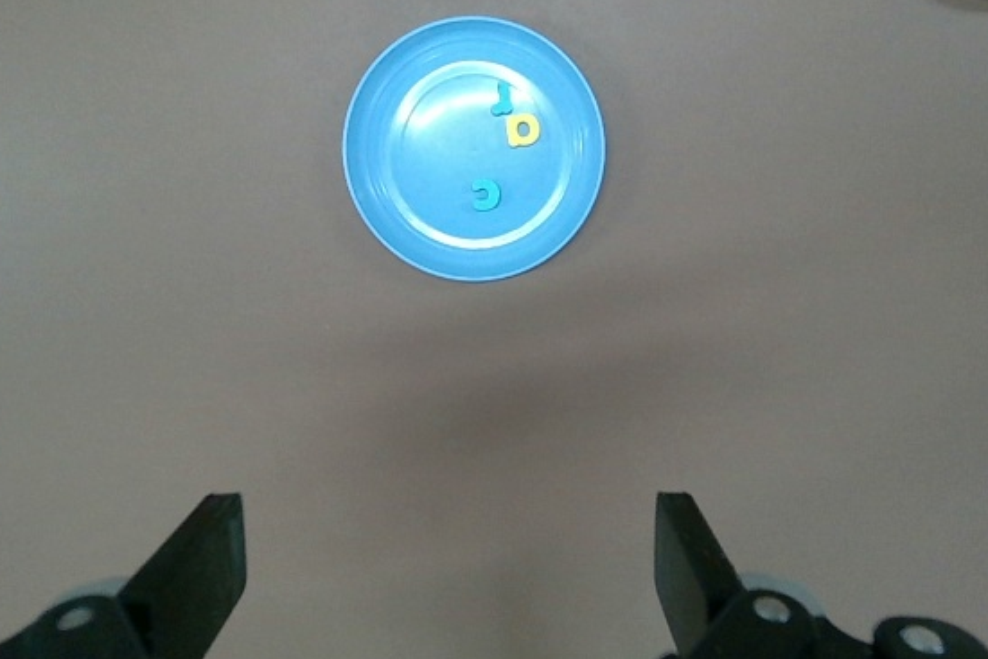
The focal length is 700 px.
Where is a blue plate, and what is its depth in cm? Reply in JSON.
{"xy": [473, 133], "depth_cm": 54.0}
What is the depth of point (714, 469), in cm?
57.7
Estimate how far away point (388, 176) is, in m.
0.54
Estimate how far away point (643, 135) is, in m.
0.54
